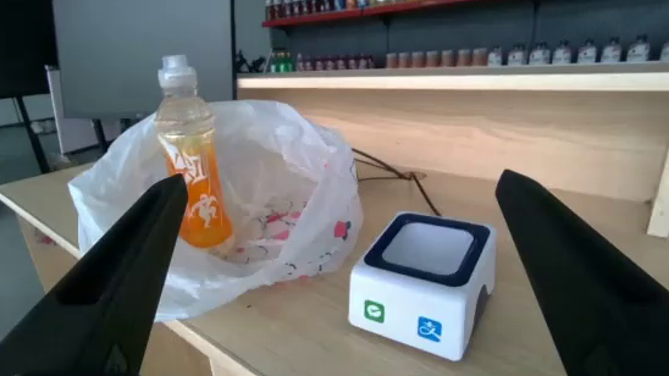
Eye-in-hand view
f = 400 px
Give your best guess for how wide the white box at pixel x=421, y=276 is. In centimeters, please.
Answer: 10.7 centimetres
Which is at a greater distance from the camera, the white box at pixel x=421, y=276 or the bottle at pixel x=186, y=117?
Answer: the bottle
What distance is the bag at pixel x=286, y=164 from the camera at? In centimeters, please.
Answer: 56.2 centimetres
In the actual world, the bag at pixel x=286, y=164 is how far from the bottle at pixel x=186, y=117? In centimeters, please.
Answer: 16.9 centimetres
